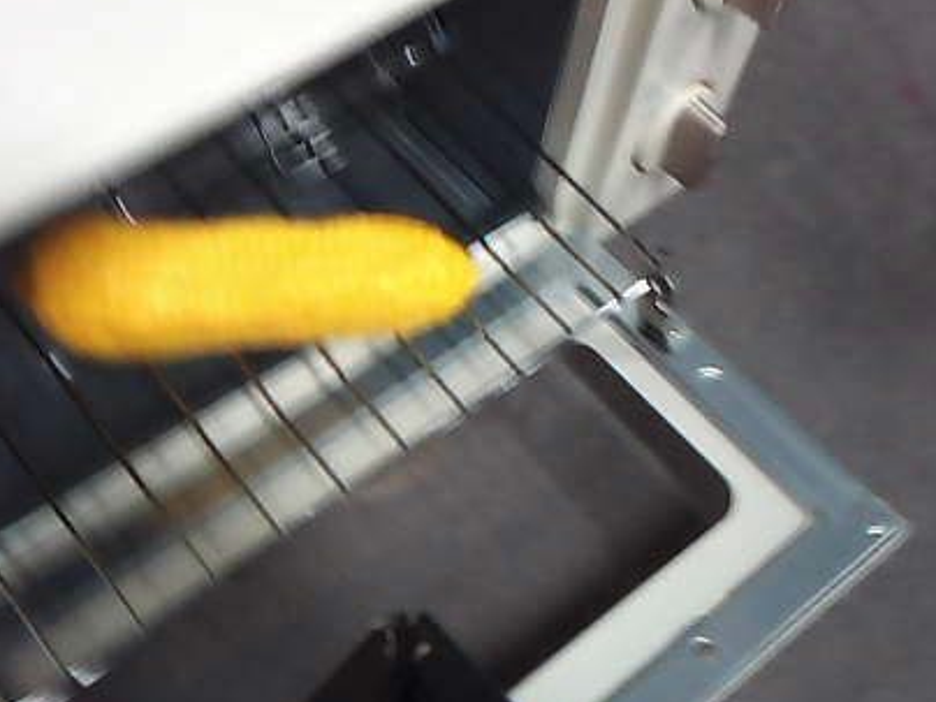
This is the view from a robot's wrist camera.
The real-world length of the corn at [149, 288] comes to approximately 12.7 cm.
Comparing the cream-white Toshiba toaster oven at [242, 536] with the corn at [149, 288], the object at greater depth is the cream-white Toshiba toaster oven.
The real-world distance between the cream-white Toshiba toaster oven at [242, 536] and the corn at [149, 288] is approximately 13.6 cm.
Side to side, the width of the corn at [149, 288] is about 3.5 cm.
